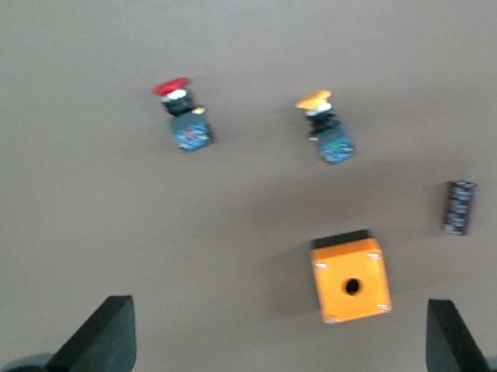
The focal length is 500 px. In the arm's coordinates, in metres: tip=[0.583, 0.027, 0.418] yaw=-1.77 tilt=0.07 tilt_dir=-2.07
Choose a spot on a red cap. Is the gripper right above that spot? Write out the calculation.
Red cap: pixel (177, 84)
Spot straight below the gripper: (282, 133)
Gap right in the picture ≈ -0.114 m
Gap up in the picture ≈ 0.060 m
Picture right, in the arm's axes = (cos(yaw), sin(yaw)) = (cos(-1.77), sin(-1.77)) = (-0.198, -0.980)
Picture up, in the arm's axes = (-sin(yaw), cos(yaw)) = (0.980, -0.198)
Move = gap right × picture right + gap up × picture up = -0.114 × (-0.198, -0.980) + 0.060 × (0.980, -0.198) = (0.081, 0.100) m
New position = tip + move = (0.583, 0.027) + (0.081, 0.100) = (0.664, 0.127) m
Length of the move = √(0.081² + 0.100²) = 0.129 m
Lined up (within 0.02 m)? 0.129 ≥ 0.02, so no
